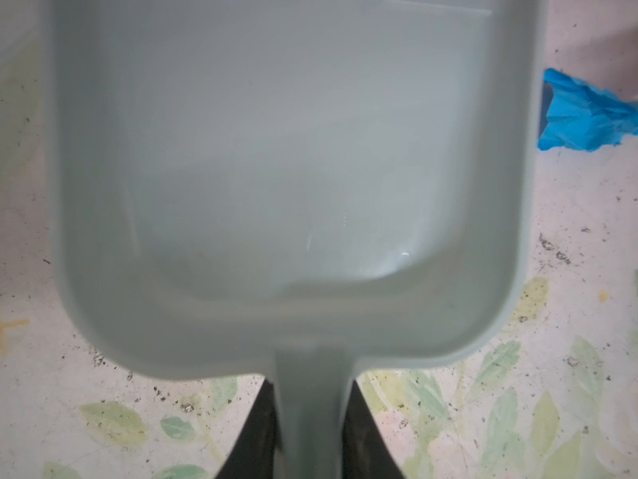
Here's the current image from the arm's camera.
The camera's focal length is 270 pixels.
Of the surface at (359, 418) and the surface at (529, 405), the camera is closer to the surface at (359, 418).
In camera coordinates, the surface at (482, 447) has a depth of 8.1 in.
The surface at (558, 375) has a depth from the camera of 8.3 in.
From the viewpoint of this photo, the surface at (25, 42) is 6.0 in away.
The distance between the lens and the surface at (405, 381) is 7.7 in.
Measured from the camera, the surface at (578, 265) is 8.2 in away.
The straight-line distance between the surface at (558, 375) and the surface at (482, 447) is 3.0 in.
